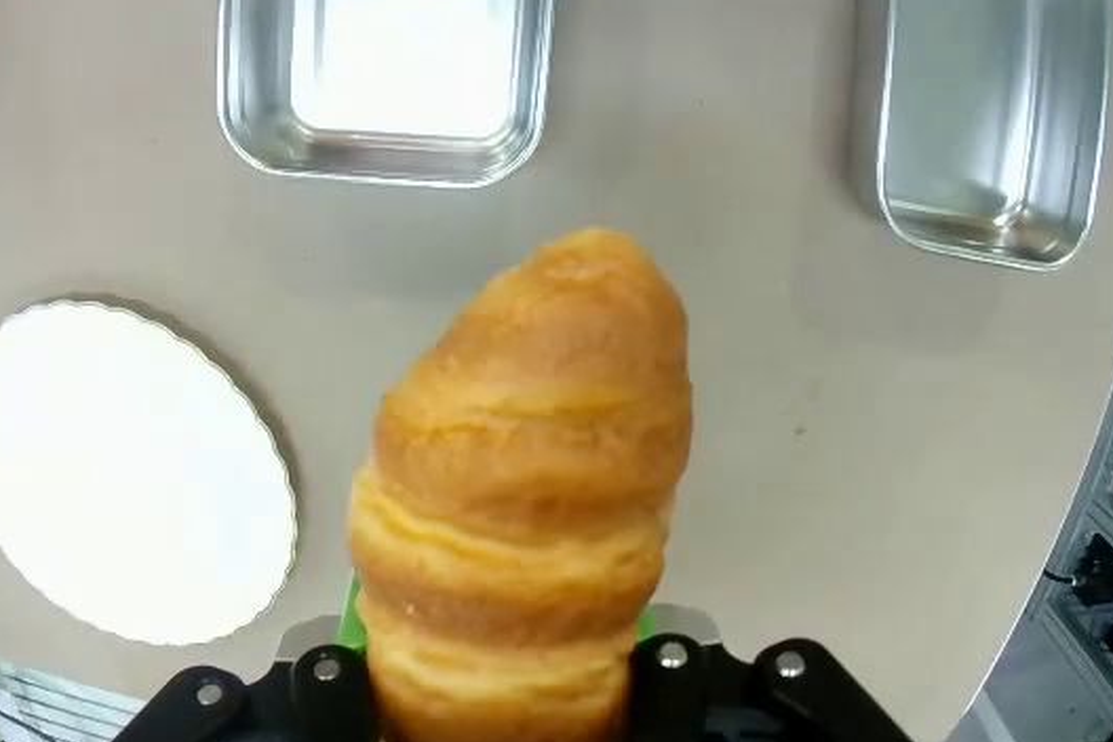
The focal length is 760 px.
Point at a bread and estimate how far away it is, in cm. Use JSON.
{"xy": [511, 500], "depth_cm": 9.4}
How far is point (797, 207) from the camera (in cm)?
32.6
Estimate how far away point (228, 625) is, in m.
0.422
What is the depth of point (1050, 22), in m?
0.268
